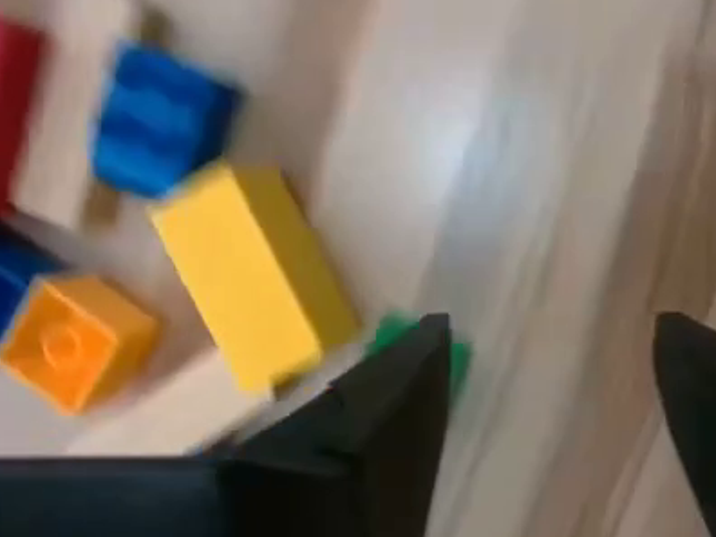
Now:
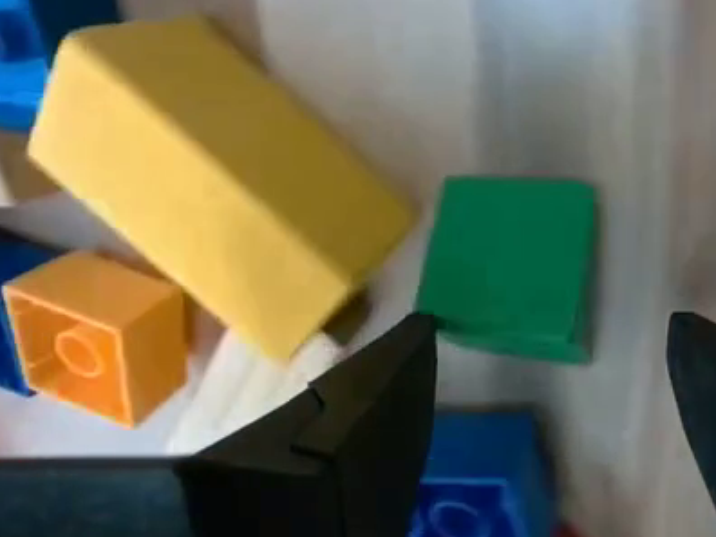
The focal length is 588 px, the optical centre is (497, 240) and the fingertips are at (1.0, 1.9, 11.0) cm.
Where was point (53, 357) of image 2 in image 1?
[36, 342]
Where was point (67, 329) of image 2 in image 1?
[68, 326]
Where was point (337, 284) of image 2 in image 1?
[315, 349]
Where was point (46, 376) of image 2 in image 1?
[17, 356]
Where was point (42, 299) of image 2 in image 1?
[68, 299]
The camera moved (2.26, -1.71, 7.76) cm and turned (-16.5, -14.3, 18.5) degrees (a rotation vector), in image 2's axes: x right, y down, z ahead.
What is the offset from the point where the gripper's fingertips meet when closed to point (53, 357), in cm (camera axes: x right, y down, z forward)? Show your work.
In image 1: (36, 342)
Lens distortion: small
With the camera's turn undone = (36, 342) rotated by (16.5, 14.3, -18.5) degrees = (267, 268)
Disparity in x = 267 - 53 = 214 px
Pixels from centre = 267 - 497 = -230 px
Depth = (focal length * move right - pixels from centre * move ahead) / disparity = (588 * 2.26 - (-230) * 7.76) / 214 = (1328.88 - (-1784.8)) / 214 = 3113.68 / 214 = 14.5 cm
Right of the camera: about -11.1 cm
Down from the camera: about 2.9 cm
Offset = (right, down, depth) - fingertips = (-11.1, 2.9, 14.5) - (1.0, 1.9, 11.0) = (-12.1, 1.0, 3.5) cm
Between the fingers? no
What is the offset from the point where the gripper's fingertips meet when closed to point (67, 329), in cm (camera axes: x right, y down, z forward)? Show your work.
In image 1: (68, 326)
Lens distortion: small
With the camera's turn undone = (68, 326) rotated by (16.5, 14.3, -18.5) degrees = (283, 249)
Disparity in x = 283 - 67 = 216 px
Pixels from centre = 283 - 497 = -214 px
Depth = (focal length * move right - pixels from centre * move ahead) / disparity = (588 * 2.26 - (-214) * 7.76) / 216 = (1328.88 - (-1660.64)) / 216 = 2989.52 / 216 = 13.8 cm
Right of the camera = (x - centre x) * depth / focal length = (67 - 497) * 13.8 / 588 = -10.1 cm
Down from the camera = (y - centre y) * depth / focal length = (329 - 240) * 13.8 / 588 = 2.1 cm
Offset = (right, down, depth) - fingertips = (-10.1, 2.1, 13.8) - (1.0, 1.9, 11.0) = (-11.1, 0.2, 2.8) cm
Between the fingers? no
